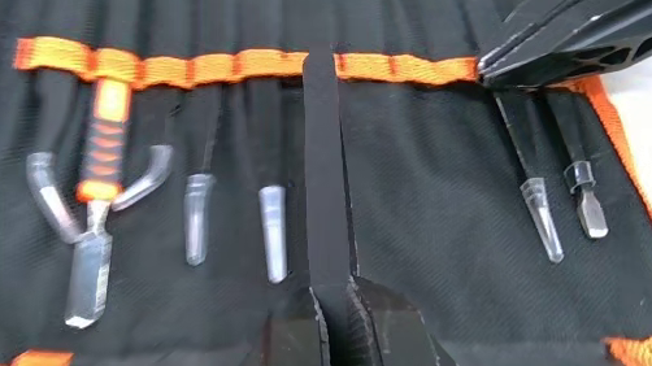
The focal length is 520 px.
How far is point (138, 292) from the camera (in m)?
0.128
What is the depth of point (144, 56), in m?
0.161
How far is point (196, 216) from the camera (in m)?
0.138
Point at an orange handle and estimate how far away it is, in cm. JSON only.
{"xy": [111, 105], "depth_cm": 15.0}
